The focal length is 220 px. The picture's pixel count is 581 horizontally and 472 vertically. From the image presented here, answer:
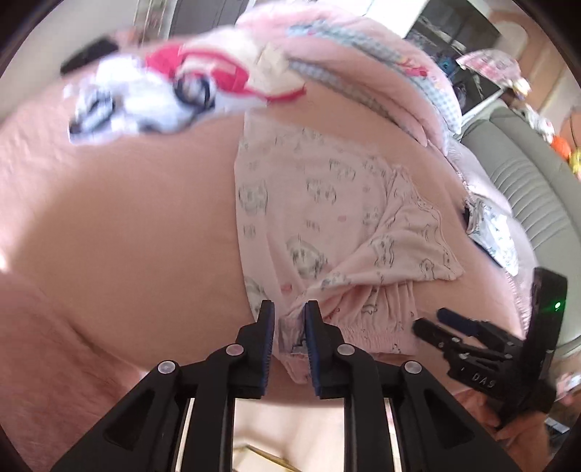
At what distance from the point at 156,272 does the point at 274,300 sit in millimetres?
95

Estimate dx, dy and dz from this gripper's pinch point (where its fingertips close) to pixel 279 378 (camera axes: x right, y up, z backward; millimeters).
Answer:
(-6, -58, -8)

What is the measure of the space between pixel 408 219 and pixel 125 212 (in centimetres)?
34.8

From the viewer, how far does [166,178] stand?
0.20m

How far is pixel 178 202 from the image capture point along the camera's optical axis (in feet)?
0.62

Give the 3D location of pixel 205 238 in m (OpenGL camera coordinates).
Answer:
(-0.070, 0.007, -0.180)

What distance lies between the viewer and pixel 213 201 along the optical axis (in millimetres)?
205

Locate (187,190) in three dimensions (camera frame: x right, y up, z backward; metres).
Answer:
(-0.100, 0.056, -0.201)

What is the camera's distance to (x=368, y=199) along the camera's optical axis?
29.1 cm

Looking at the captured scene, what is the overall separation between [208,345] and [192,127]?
0.28 metres

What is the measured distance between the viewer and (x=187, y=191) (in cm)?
20.1

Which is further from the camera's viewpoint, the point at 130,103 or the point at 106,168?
the point at 130,103

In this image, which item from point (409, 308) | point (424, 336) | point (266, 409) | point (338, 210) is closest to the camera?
point (266, 409)

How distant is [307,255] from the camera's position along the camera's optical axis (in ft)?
0.66

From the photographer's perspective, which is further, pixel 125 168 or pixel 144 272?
pixel 125 168

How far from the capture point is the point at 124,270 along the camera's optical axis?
0.14 meters

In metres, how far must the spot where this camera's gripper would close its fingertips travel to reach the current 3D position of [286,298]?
0.04

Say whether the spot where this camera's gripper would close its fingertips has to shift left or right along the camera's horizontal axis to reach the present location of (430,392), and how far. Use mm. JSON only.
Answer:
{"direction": "right", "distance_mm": 48}

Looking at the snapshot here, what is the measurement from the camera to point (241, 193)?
0.22 meters

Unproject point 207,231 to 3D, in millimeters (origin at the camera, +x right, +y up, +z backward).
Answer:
(-70, 14, -185)

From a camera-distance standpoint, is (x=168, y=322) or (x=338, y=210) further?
(x=338, y=210)

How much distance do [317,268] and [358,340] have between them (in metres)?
0.07

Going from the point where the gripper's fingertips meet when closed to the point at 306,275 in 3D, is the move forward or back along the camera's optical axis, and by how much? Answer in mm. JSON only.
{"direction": "forward", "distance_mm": 59}

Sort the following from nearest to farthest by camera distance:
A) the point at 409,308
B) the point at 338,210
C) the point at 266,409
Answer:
1. the point at 266,409
2. the point at 409,308
3. the point at 338,210

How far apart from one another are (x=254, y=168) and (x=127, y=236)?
159 millimetres

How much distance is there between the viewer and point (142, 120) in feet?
0.73

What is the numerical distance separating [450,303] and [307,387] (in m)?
0.24
